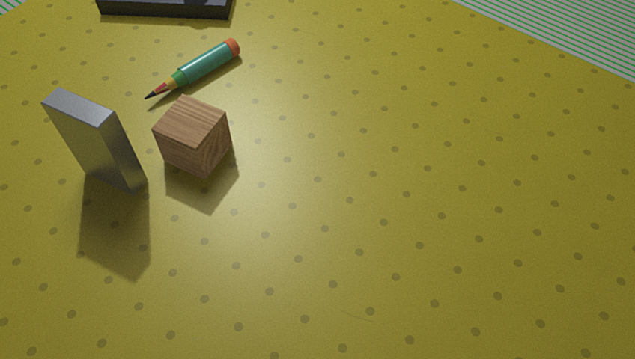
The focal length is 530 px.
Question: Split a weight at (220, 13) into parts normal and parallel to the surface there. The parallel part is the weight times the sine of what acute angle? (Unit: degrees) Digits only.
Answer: 90

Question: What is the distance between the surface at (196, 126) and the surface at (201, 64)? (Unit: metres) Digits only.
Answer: 0.088

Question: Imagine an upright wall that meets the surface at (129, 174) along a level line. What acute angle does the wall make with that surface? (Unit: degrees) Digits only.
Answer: 0

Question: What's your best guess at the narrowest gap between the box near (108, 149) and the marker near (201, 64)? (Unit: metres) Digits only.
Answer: 0.058

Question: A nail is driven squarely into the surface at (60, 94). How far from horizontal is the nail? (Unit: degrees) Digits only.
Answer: 90

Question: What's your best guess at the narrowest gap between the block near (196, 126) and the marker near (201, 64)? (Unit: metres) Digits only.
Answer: 0.038

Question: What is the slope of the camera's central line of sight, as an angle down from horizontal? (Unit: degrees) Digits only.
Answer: 56

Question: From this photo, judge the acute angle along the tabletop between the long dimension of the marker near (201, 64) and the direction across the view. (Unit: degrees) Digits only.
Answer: 43

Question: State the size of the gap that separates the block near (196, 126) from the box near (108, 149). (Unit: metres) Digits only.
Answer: 0.020

